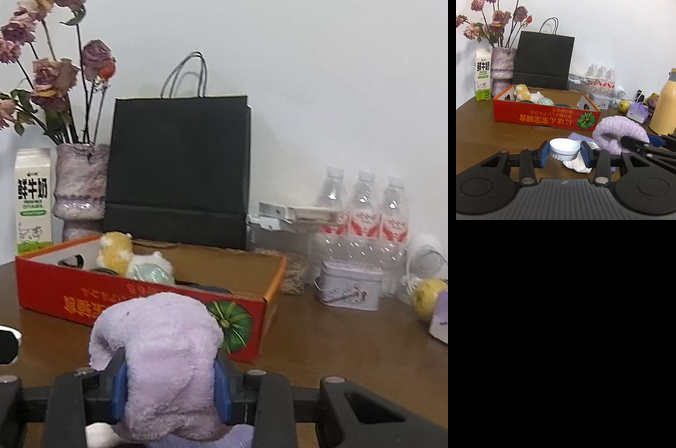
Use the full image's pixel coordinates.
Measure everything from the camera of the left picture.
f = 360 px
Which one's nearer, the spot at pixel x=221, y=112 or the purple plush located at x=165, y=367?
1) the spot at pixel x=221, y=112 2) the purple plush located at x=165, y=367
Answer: 2) the purple plush located at x=165, y=367
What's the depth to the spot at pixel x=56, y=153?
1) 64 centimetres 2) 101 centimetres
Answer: 1) 64 centimetres
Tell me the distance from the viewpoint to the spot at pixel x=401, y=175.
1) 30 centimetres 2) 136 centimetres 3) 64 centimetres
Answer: 3) 64 centimetres
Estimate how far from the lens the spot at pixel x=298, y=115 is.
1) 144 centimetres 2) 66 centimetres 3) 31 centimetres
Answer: 2) 66 centimetres
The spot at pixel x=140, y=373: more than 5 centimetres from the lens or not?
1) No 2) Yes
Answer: 2) Yes
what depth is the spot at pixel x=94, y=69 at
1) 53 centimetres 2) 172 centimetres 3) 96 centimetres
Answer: 1) 53 centimetres
